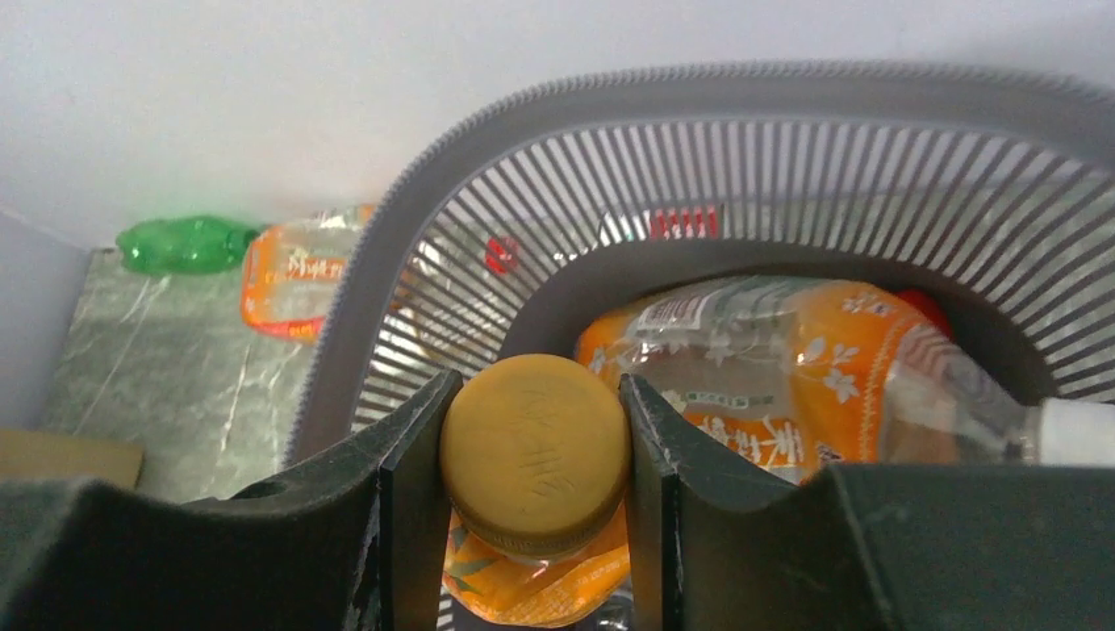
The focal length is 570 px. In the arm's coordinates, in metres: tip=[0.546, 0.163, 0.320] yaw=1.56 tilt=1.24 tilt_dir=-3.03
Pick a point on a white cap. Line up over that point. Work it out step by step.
White cap: at (1078, 421)
Where the gripper would land: (545, 384)
Error right in the image ~ 0.138 m
Error up in the image ~ -0.008 m
Image right, in the arm's axes = (cos(yaw), sin(yaw)) = (cos(1.56), sin(1.56)) = (0.011, 1.000)
Image up, in the arm's axes = (-sin(yaw), cos(yaw)) = (-1.000, 0.011)
Move = error right * image right + error up * image up = 0.138 * (0.011, 1.000) + (-0.008) * (-1.000, 0.011) = (0.010, 0.138) m
Target = tip + move = (0.546, 0.163) + (0.010, 0.138) = (0.556, 0.301) m
Length of the move = sqrt(0.010**2 + 0.138**2) = 0.138 m
Lined up before moving (within 0.02 m)? 0.138 >= 0.02, so no
